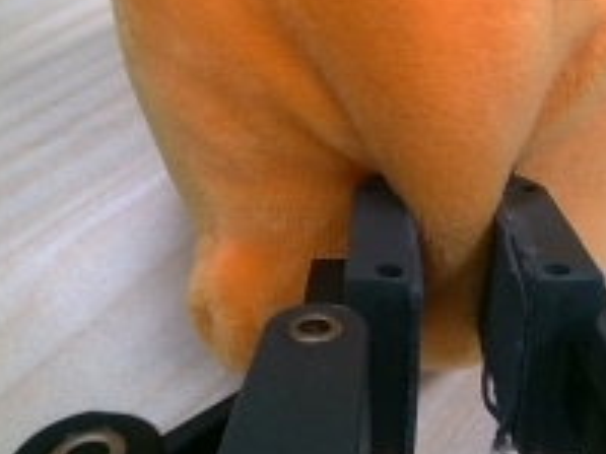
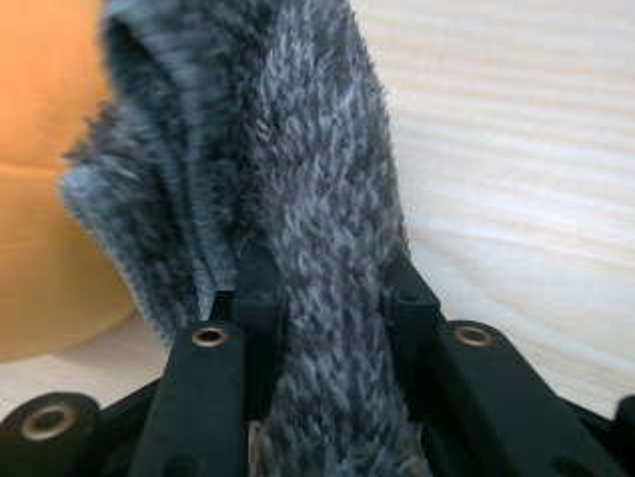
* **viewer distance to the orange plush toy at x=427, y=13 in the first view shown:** 9 cm
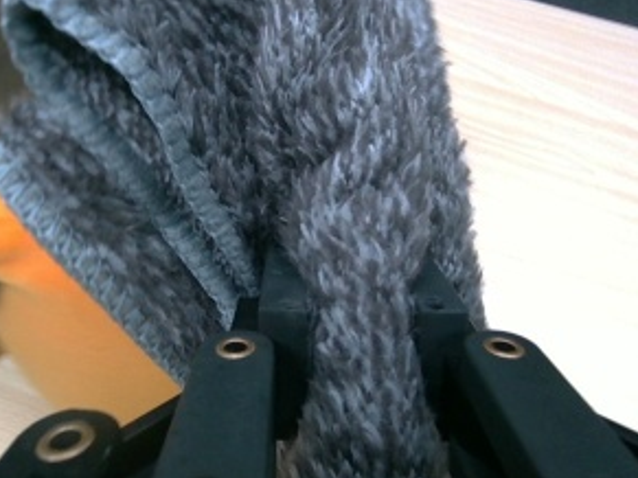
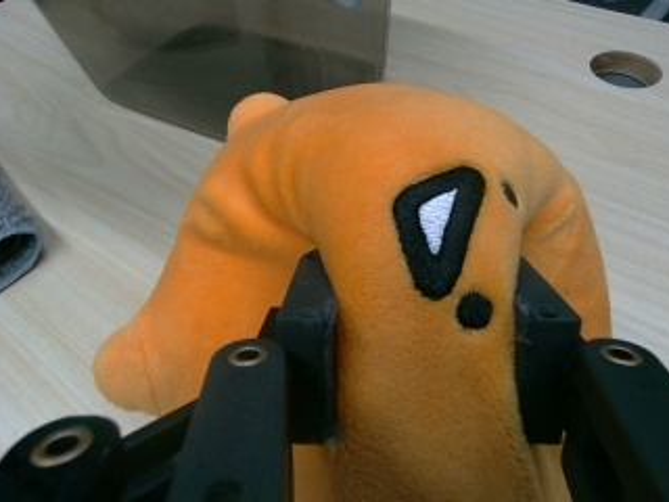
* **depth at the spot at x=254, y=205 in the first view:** 10 cm
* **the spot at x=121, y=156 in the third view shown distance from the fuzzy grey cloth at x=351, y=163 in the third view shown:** 4 cm
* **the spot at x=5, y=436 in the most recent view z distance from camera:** 20 cm
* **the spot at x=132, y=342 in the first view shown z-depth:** 14 cm
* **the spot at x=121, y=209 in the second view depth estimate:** 8 cm
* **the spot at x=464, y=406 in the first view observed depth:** 13 cm
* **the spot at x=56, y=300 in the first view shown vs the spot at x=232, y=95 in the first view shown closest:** the spot at x=232, y=95 in the first view shown
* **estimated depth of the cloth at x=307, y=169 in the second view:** 8 cm
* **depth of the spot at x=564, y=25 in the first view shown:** 10 cm
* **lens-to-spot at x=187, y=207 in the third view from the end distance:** 9 cm
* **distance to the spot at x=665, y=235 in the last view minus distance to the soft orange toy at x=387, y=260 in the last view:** 15 cm
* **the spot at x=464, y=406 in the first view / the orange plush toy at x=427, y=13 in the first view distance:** 8 cm
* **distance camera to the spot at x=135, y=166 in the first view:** 16 cm
